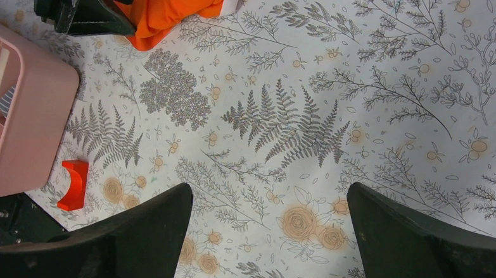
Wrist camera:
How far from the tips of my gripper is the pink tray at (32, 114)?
41.5 cm.
